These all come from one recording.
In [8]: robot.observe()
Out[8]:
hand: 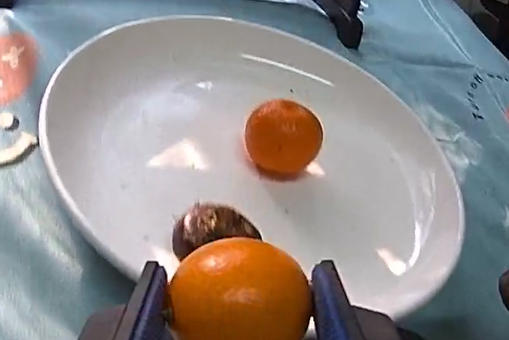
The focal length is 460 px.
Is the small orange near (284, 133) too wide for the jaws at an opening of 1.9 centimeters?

yes

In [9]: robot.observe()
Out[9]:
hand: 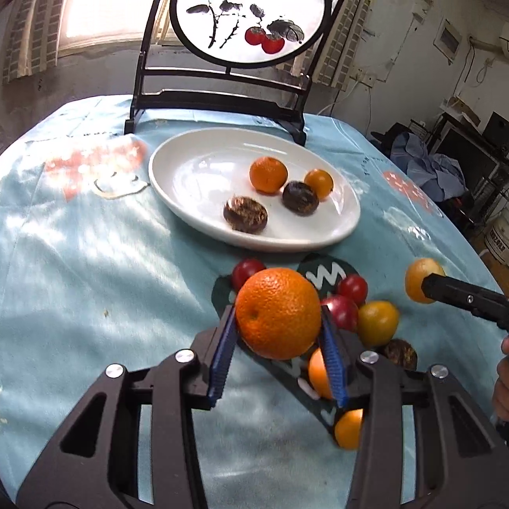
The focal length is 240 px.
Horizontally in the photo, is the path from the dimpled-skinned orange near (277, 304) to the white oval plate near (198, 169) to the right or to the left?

left

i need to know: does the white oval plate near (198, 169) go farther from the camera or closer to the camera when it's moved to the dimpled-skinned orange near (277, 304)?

closer

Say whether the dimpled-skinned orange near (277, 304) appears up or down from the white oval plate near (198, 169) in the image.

down

